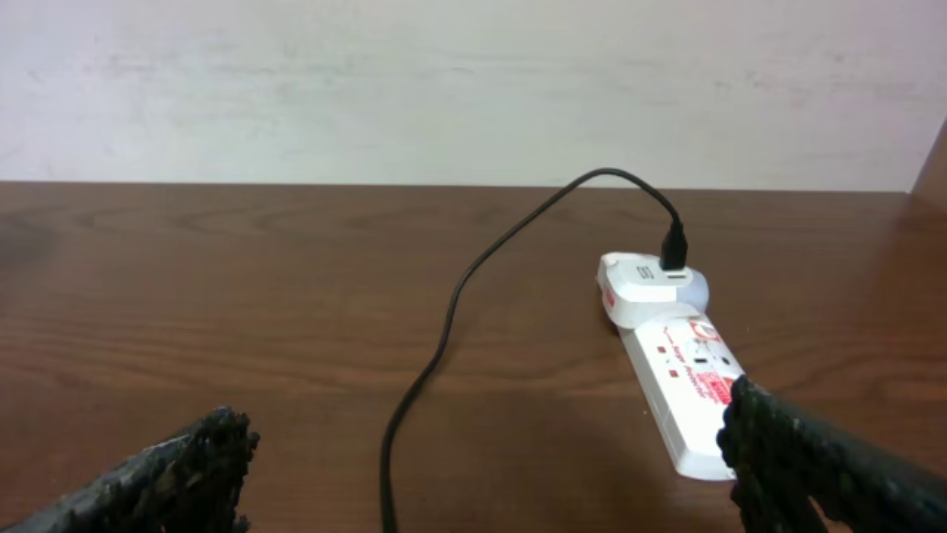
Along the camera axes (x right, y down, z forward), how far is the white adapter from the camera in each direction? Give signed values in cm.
(14.1, 6.8, 30.7)

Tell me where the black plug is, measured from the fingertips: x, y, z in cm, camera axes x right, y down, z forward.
(14.7, -5.1, 24.5)

